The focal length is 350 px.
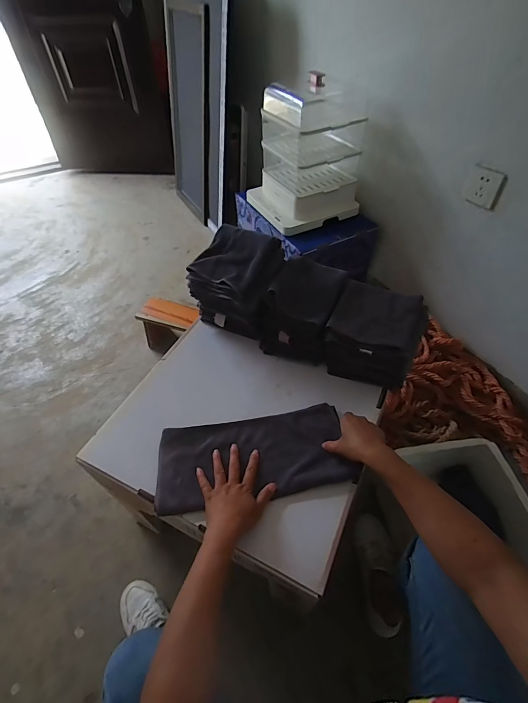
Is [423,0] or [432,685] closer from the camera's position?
[432,685]

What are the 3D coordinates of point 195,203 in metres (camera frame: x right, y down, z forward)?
(-0.455, -0.974, 2.292)

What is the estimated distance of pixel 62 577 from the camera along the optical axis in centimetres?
87.9

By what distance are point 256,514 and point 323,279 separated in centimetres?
50.8

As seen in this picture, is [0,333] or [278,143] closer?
[278,143]

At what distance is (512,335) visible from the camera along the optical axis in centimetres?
121.5

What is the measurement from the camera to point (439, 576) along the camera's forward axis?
47.5 cm

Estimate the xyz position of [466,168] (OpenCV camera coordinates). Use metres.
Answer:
(0.591, -0.534, 1.013)

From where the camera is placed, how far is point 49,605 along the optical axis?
84.4 cm

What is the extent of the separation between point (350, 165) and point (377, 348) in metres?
0.950

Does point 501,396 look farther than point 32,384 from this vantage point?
No

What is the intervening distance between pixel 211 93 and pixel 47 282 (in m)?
1.207

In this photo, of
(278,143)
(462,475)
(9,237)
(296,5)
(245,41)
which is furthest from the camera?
(9,237)

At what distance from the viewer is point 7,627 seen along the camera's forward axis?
0.816 metres

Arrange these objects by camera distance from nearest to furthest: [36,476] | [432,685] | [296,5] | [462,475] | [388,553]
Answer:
[432,685]
[388,553]
[462,475]
[36,476]
[296,5]

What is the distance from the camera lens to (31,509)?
38.35 inches

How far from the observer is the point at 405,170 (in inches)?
46.21

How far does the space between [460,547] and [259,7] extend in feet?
6.811

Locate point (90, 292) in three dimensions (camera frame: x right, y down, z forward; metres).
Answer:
(-0.835, -0.285, 1.678)

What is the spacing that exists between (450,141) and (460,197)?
0.636 feet

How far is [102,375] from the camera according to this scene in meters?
1.314

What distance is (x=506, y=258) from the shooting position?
3.501 feet

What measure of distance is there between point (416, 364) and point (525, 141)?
2.087 feet
